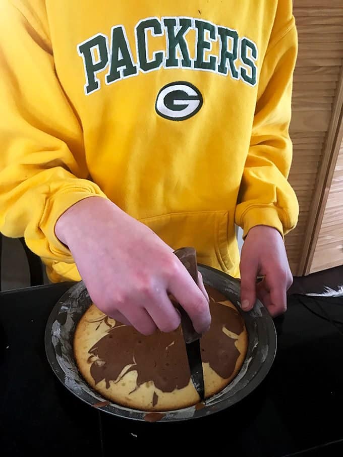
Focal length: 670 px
Operator: By what amount is point (274, 290) deeper than the knife handle at (193, 271)? A rough figure will do. Write numbers in words.
Robot: Fifteen centimetres.
Operator: What distance separates point (236, 363) from the knife handle at (193, 271)? A rough figure will do. Write numbers in words.
Robot: Sixteen centimetres.
Operator: I'd like the distance from the camera to point (121, 352). A rough figure will do. Write numbers in words.
Robot: Eighty-two centimetres.
Operator: What's the distance from my viewpoint to point (236, 363)? A rough figure will do. Write numbers in words.
Robot: Eighty-one centimetres.
Operator: What depth would a depth sensor at the camera report for point (112, 7)? A rough figure will do. Write numbers in words.
Robot: Seventy-seven centimetres.
Operator: Length of the straight line joining point (274, 290) and point (112, 7)? A rough figure will do. Write numbers in words.
Robot: Forty centimetres.
